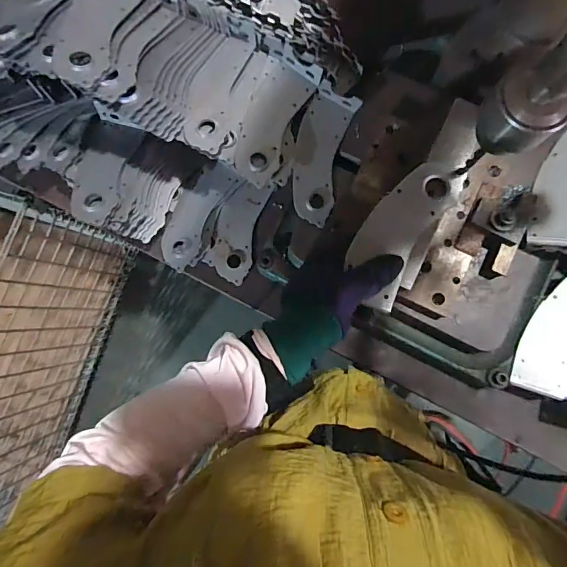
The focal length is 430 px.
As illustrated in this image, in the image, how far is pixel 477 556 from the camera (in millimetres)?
224

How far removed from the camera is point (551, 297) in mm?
560

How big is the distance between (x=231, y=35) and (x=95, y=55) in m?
0.18

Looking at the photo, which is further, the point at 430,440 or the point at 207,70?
the point at 207,70

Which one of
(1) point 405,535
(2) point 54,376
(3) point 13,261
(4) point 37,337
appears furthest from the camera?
(2) point 54,376

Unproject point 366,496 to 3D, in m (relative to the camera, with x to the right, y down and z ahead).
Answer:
(0.048, 0.120, 0.258)

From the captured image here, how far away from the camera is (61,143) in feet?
1.94

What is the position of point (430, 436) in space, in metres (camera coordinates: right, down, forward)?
(0.139, 0.142, 0.416)

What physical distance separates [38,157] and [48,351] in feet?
2.19

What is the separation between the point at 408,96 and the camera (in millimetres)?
575

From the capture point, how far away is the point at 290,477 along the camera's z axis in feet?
0.84

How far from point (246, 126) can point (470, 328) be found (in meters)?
0.38

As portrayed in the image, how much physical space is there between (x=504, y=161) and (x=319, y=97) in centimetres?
25.7

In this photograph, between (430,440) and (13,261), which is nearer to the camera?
(430,440)

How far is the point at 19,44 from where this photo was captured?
0.43 metres

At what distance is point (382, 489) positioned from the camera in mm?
273

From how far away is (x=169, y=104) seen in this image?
48.4cm

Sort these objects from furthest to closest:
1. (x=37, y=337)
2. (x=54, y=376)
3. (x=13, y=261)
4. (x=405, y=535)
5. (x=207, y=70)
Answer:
1. (x=54, y=376)
2. (x=37, y=337)
3. (x=13, y=261)
4. (x=207, y=70)
5. (x=405, y=535)

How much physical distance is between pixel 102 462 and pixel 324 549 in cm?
19.0

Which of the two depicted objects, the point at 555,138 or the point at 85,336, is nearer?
the point at 555,138

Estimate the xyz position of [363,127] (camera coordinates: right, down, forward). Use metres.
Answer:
(0.112, -0.220, 0.570)

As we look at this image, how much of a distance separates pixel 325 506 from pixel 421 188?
1.048ft

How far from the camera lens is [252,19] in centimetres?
54.5
